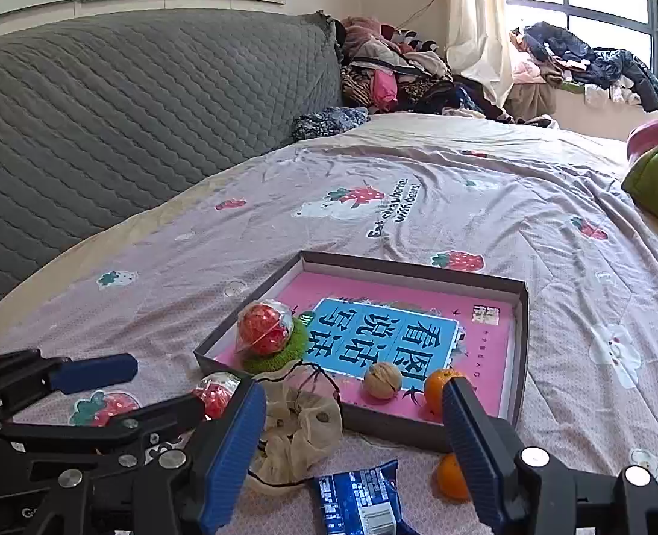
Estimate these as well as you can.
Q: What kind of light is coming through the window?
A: Bright daylight
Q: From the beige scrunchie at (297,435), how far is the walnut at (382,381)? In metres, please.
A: about 0.094 m
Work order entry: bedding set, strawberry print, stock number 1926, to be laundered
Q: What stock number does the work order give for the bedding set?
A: Stock number 1926
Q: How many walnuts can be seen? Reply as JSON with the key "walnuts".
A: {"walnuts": 1}
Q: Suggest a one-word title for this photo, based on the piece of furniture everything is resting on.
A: Bed
